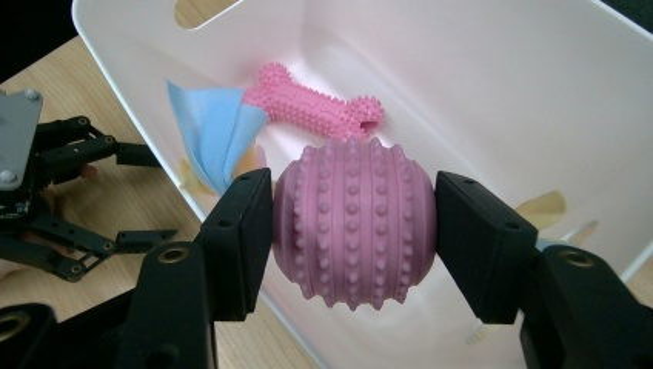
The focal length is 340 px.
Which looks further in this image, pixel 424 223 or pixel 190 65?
pixel 190 65

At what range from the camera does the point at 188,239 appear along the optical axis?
273 mm

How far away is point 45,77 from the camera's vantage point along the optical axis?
1.116 feet

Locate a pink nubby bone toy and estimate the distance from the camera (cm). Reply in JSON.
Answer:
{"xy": [311, 105], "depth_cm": 26.6}

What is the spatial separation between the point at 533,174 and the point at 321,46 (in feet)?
0.678

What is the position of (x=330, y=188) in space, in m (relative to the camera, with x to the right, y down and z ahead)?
(0.001, 0.001, 0.094)

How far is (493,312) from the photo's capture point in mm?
76

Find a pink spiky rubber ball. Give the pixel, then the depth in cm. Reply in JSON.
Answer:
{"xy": [354, 231], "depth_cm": 9.0}

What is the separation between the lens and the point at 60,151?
23.3 centimetres

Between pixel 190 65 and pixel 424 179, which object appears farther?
pixel 190 65

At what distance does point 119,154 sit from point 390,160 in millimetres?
242

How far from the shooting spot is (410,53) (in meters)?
0.255

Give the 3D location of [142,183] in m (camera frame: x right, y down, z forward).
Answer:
(-0.161, 0.000, 0.292)

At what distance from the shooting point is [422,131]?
11.04 inches

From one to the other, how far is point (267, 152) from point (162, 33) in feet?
0.373

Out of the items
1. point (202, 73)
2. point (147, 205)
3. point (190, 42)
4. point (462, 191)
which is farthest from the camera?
point (147, 205)

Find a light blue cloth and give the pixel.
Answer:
[216,131]

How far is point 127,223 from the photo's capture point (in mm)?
281

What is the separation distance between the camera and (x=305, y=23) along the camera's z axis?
0.960 ft

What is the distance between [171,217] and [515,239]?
27.0cm
